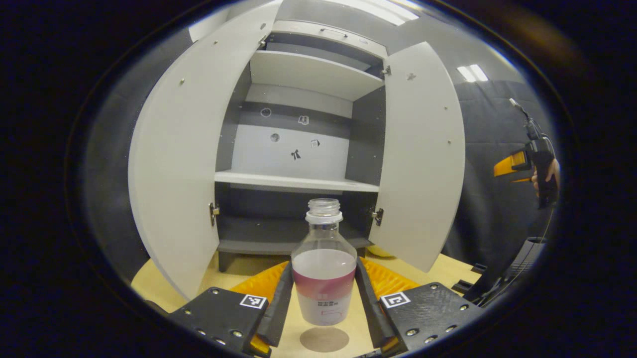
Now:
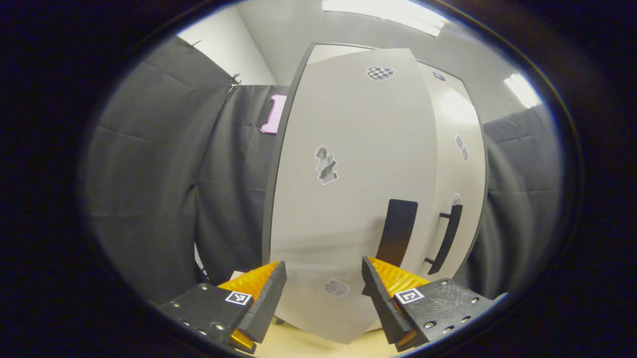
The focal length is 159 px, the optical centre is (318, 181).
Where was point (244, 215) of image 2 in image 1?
hidden
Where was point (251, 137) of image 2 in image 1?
hidden
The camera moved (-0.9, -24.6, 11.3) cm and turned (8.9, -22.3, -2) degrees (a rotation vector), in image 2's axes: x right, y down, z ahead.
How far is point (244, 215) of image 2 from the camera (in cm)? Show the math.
Match in image 1: hidden, so can't triangulate
Depth ≈ 83.4 cm
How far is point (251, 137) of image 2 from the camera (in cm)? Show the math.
Match in image 1: hidden, so can't triangulate
Depth ≈ 89.4 cm
